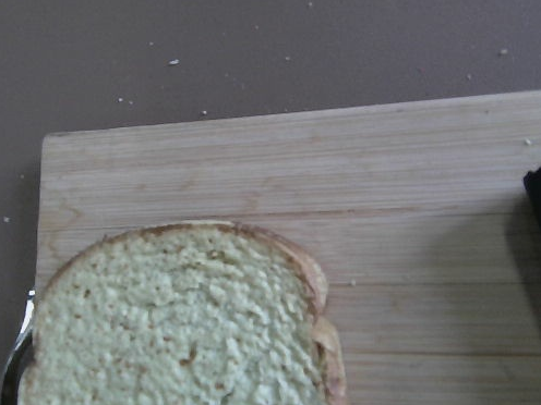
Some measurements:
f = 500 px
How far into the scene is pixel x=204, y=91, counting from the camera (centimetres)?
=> The depth of pixel x=204, y=91 is 21.6 centimetres.
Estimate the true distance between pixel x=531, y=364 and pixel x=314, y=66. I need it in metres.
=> A string stretched from pixel x=531, y=364 to pixel x=314, y=66 would measure 0.134 metres.
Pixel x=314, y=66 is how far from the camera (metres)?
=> The distance between the lens and pixel x=314, y=66 is 0.207 metres.
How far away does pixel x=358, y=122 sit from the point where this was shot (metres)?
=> Pixel x=358, y=122 lies at roughly 0.183 metres from the camera.
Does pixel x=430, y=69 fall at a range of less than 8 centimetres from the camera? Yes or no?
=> no
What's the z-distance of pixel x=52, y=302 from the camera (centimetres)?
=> Looking through the camera, pixel x=52, y=302 is about 17.5 centimetres away.
